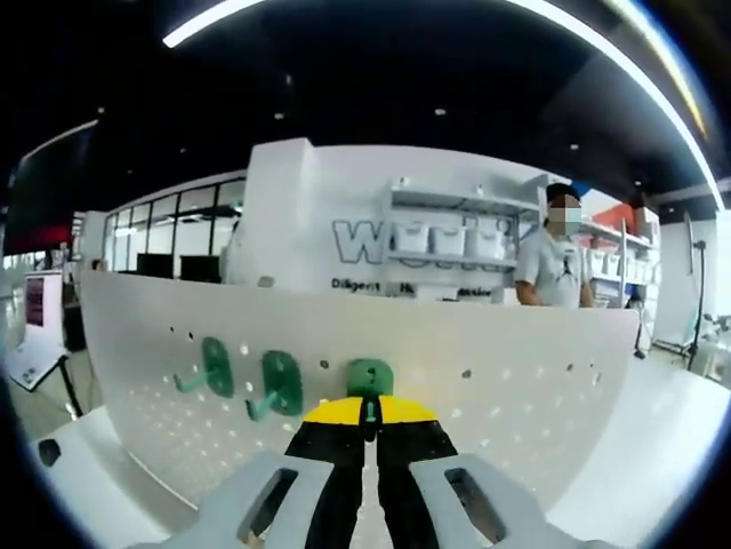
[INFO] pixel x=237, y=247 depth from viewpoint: 236 cm
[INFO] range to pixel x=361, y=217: 260 cm
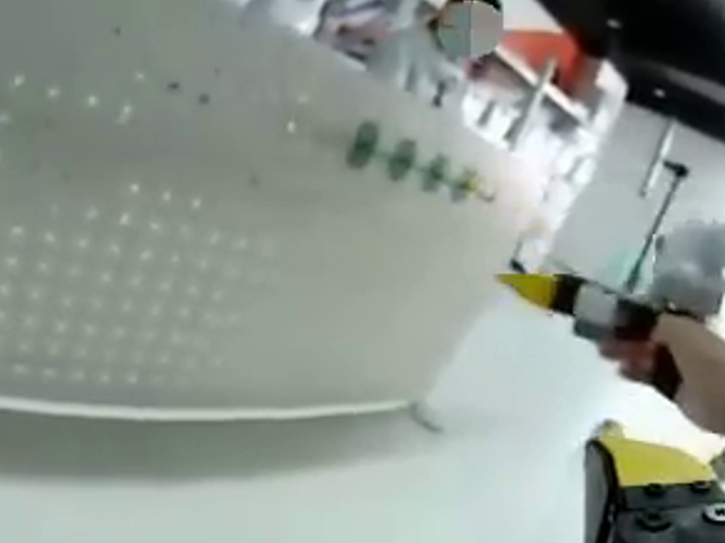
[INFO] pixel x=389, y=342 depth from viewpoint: 63 cm
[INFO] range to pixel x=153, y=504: 38 cm
